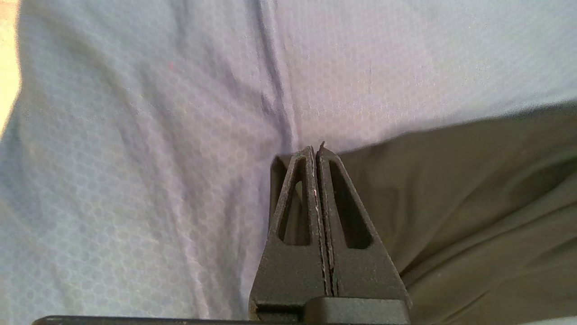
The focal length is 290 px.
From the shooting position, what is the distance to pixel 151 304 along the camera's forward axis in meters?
0.191

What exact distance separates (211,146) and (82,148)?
8.4cm

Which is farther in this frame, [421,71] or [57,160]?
[421,71]

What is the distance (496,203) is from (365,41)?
174 mm

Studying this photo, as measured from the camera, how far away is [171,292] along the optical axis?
19.5cm

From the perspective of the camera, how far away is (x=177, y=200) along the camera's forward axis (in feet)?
0.550

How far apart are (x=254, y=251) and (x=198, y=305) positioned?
0.055m

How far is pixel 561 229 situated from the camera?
0.238 m

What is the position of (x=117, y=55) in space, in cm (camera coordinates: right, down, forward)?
(-10.8, -7.1, 18.5)

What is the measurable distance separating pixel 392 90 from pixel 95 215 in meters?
0.242

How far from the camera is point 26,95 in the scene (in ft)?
0.678

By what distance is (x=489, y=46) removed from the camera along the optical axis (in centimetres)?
28.2

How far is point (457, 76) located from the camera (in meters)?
0.266

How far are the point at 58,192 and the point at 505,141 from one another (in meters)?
0.351

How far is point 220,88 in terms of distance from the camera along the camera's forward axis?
216 millimetres

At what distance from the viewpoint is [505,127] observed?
0.868 feet

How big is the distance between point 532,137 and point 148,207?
32.3 centimetres

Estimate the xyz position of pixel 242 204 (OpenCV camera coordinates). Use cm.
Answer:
(-3.3, 2.6, 21.0)

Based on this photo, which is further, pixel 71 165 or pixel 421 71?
pixel 421 71

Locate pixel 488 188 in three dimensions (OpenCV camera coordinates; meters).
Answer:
(0.169, 0.018, 0.246)
